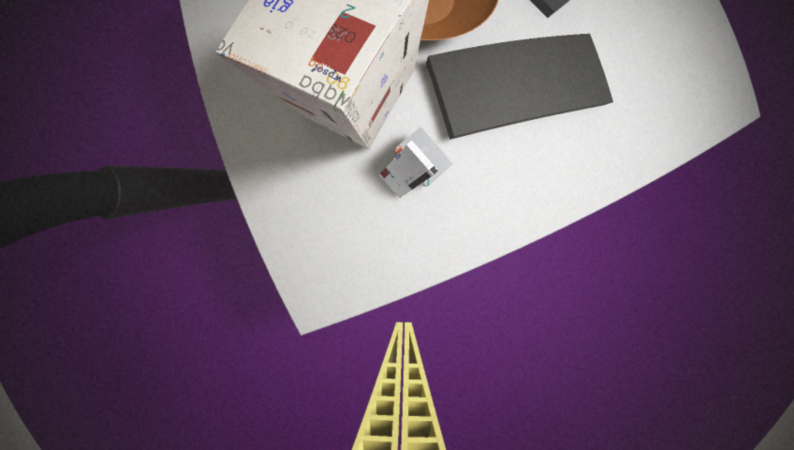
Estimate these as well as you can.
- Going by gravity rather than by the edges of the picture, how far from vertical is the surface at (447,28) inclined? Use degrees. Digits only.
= 44
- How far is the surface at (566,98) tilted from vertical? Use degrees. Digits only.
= 90
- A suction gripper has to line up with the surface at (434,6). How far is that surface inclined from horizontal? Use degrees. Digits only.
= 0
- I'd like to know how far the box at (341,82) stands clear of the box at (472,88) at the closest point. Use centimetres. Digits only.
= 1.9
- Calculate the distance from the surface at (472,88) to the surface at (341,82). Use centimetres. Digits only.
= 25.0
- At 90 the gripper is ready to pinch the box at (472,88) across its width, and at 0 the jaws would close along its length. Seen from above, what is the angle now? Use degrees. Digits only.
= 17
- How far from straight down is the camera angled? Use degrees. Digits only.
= 8
